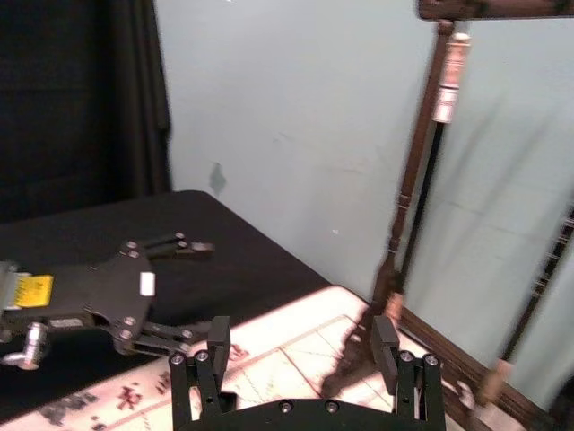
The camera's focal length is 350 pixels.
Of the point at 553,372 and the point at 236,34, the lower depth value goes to the point at 553,372.
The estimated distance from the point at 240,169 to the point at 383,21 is 36.8 centimetres.
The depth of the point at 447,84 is 23.3 centimetres.
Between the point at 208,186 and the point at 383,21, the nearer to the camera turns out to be the point at 383,21.
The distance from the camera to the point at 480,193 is 32.8 centimetres.
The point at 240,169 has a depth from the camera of 66.6 centimetres.
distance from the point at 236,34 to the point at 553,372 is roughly 61.4 centimetres
